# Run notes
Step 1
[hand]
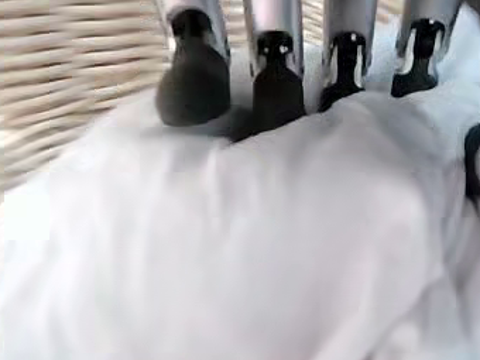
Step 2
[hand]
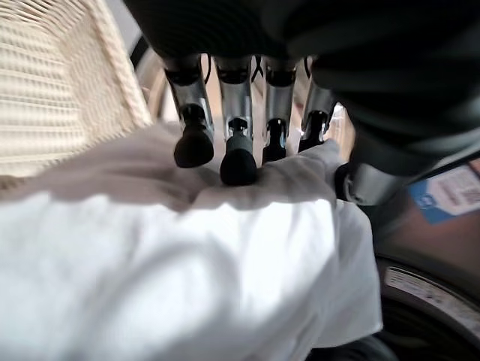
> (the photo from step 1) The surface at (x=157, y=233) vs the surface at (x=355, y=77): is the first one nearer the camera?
yep
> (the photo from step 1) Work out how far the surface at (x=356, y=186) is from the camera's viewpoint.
approximately 95mm
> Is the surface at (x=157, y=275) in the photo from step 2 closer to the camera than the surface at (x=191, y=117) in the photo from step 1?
yep
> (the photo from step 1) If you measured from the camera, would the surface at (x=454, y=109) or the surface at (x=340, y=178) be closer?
the surface at (x=340, y=178)
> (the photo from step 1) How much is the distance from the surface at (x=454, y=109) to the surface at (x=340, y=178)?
approximately 63mm
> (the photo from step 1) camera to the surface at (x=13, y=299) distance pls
approximately 118mm
